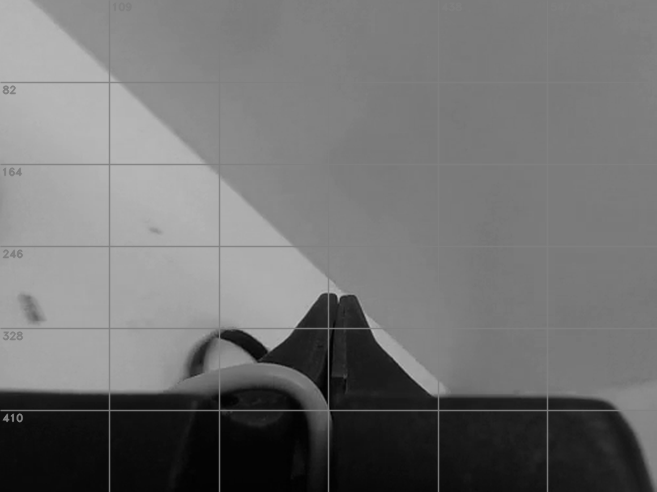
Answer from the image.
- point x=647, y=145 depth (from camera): 50.3 cm
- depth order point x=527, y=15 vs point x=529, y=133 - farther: Point x=529, y=133
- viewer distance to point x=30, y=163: 57.1 cm
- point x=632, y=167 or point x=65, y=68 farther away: Point x=65, y=68
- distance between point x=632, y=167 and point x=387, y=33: 29.7 cm
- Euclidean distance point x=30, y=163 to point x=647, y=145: 65.4 cm
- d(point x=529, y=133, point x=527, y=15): 12.5 cm
